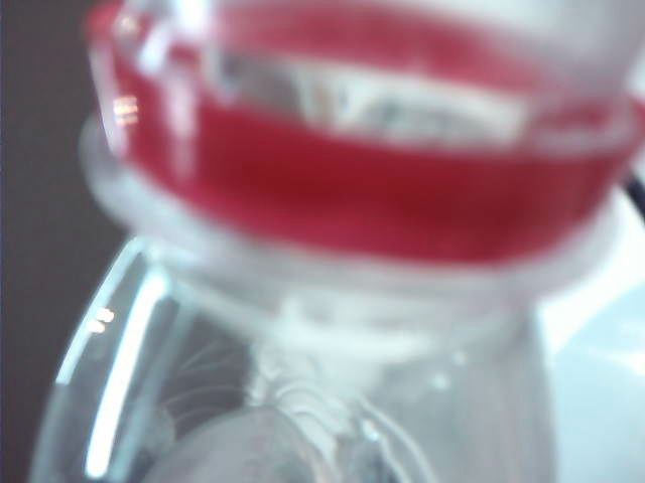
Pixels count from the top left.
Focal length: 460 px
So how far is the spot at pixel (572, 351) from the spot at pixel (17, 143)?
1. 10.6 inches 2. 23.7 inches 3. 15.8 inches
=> 3.
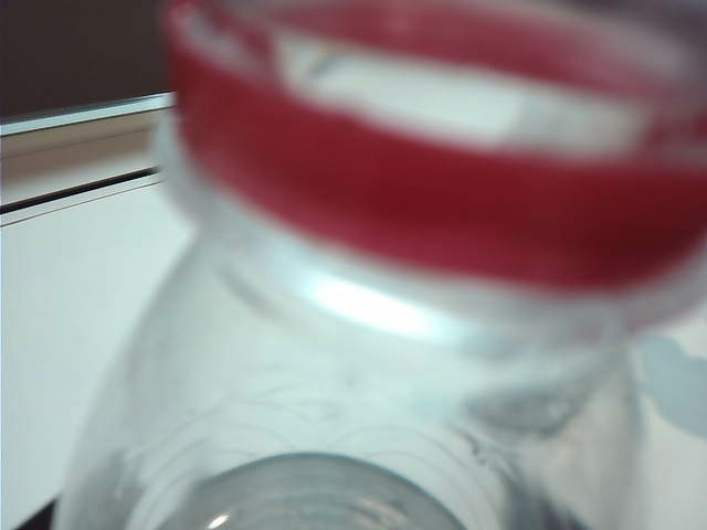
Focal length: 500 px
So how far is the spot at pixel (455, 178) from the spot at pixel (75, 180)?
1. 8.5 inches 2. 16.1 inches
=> 2.
